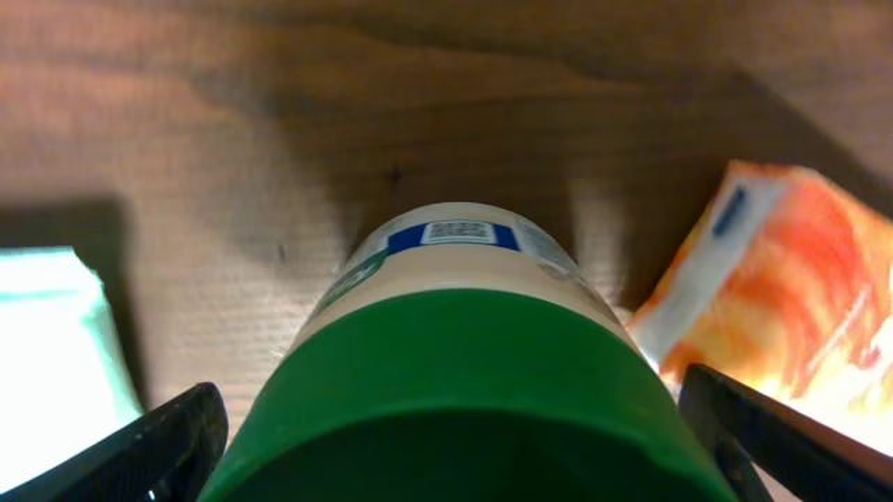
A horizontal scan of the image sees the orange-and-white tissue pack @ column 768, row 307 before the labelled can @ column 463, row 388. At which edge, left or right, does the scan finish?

Left

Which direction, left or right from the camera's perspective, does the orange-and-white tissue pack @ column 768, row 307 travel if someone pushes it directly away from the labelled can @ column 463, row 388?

Right

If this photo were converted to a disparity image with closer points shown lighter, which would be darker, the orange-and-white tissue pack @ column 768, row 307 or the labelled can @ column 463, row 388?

The orange-and-white tissue pack

